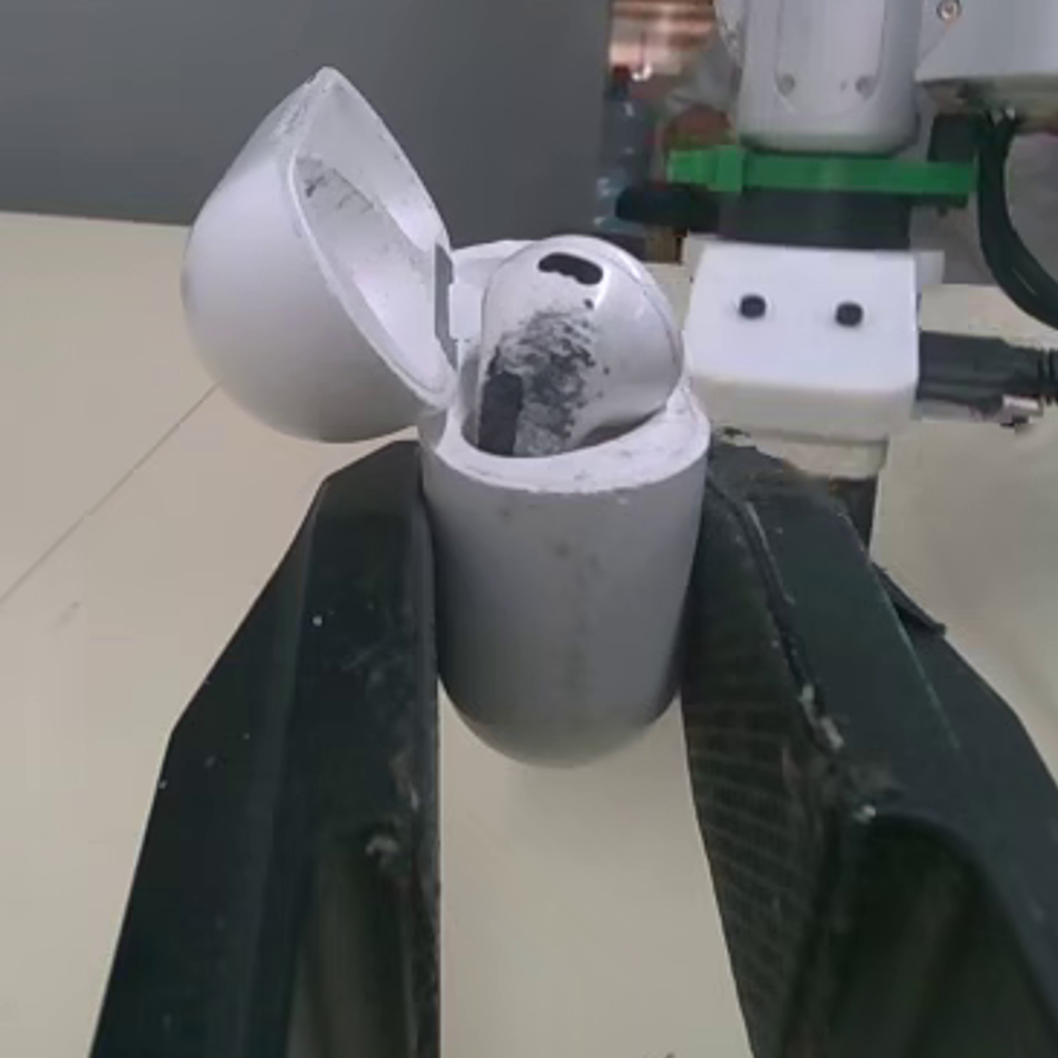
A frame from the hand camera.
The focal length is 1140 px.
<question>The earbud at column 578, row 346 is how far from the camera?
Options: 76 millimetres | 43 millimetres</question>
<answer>76 millimetres</answer>
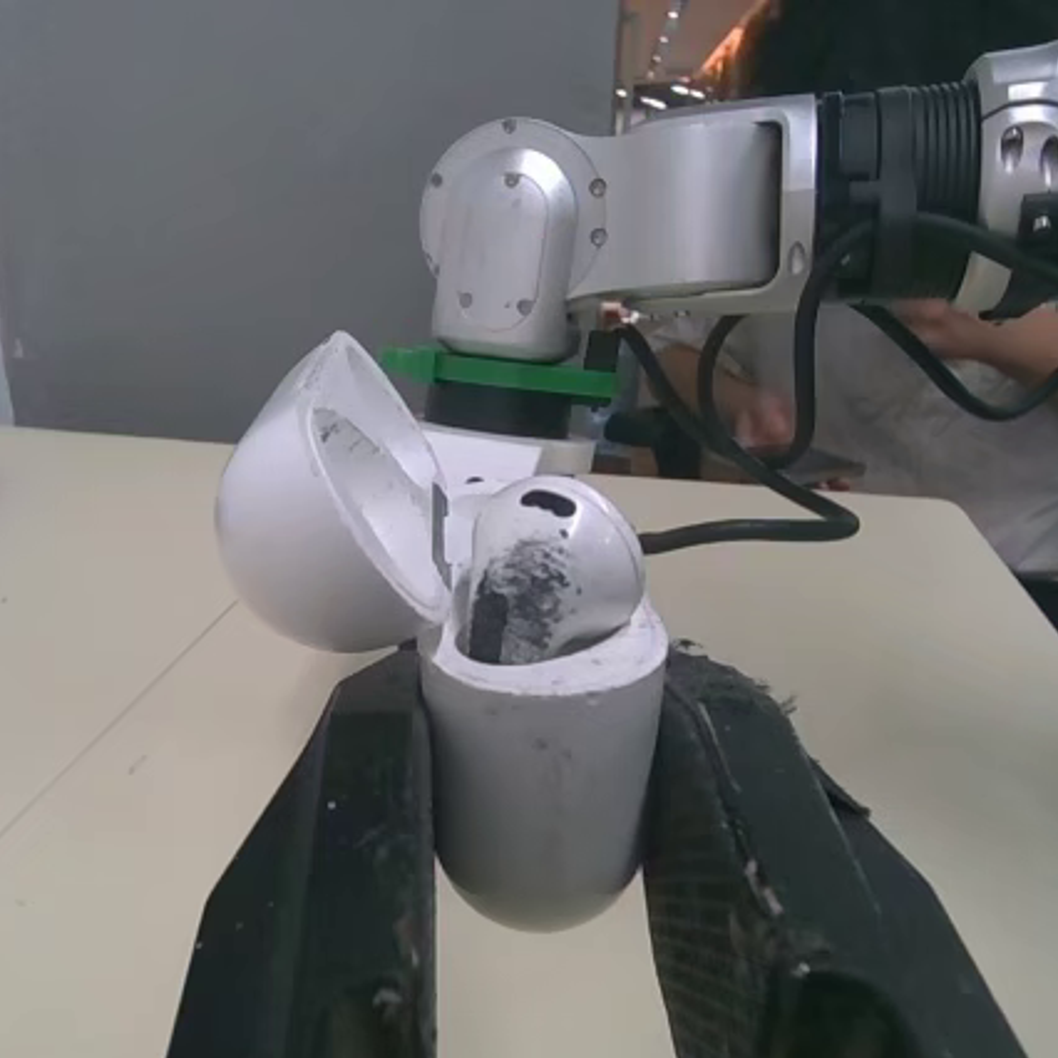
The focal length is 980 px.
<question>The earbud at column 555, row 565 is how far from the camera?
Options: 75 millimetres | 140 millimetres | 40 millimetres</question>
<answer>75 millimetres</answer>
